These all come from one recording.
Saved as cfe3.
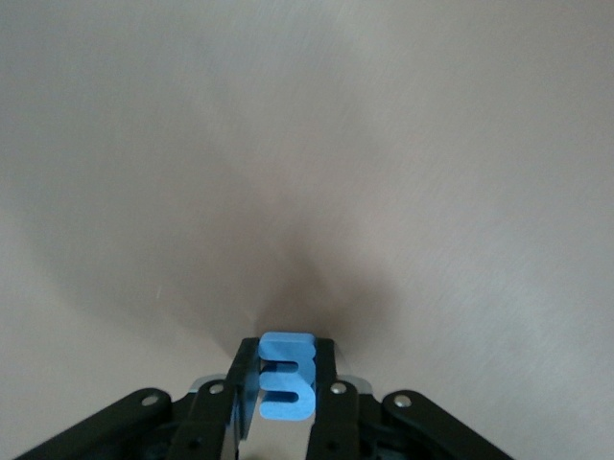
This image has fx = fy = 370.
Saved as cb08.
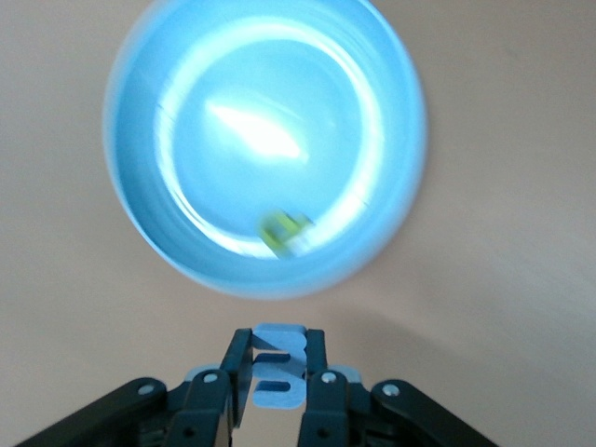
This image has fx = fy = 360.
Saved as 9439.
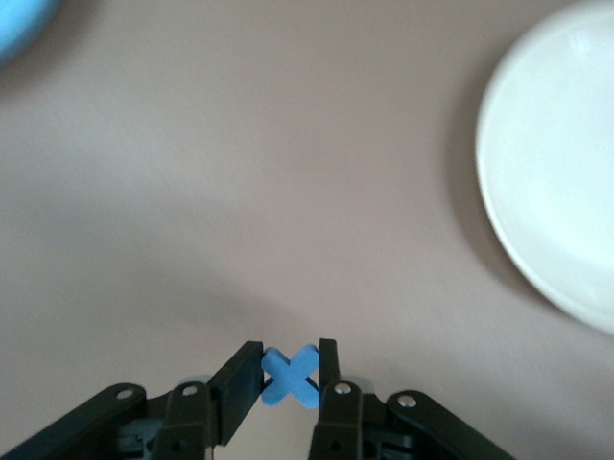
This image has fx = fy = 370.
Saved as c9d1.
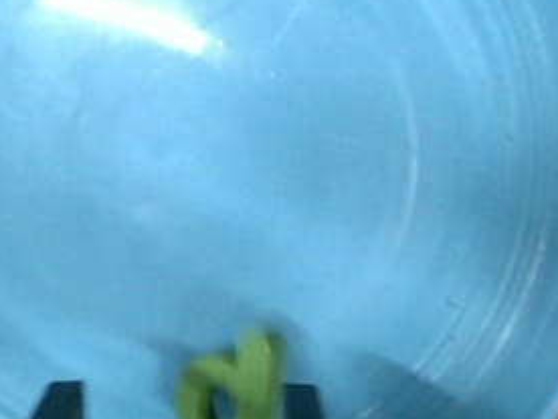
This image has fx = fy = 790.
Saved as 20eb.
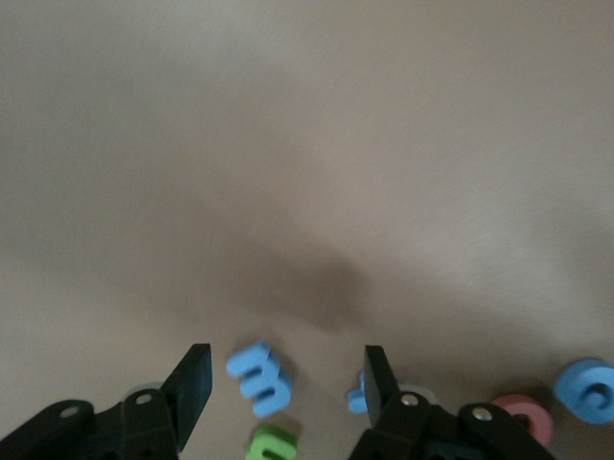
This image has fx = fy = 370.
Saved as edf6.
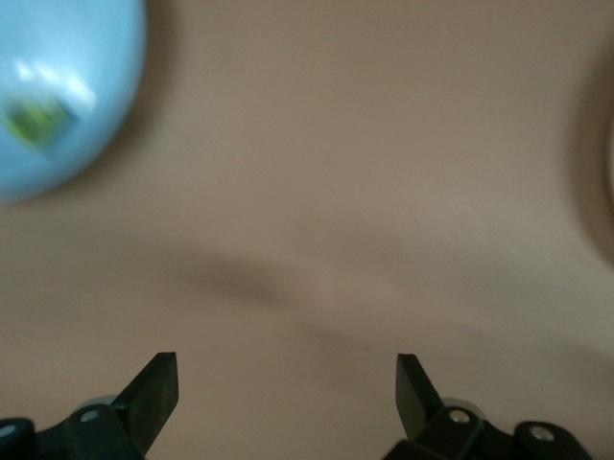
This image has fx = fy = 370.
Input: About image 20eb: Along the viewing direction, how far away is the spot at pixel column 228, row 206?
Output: Depth: 184 millimetres.
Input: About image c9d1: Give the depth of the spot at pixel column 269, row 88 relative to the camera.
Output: Estimated at 183 millimetres.
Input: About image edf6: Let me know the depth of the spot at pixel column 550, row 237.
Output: Maybe 243 millimetres.
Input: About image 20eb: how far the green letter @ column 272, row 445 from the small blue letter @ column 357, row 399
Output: Estimated: 54 millimetres.
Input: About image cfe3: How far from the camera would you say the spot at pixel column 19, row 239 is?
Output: I'd say 160 millimetres.
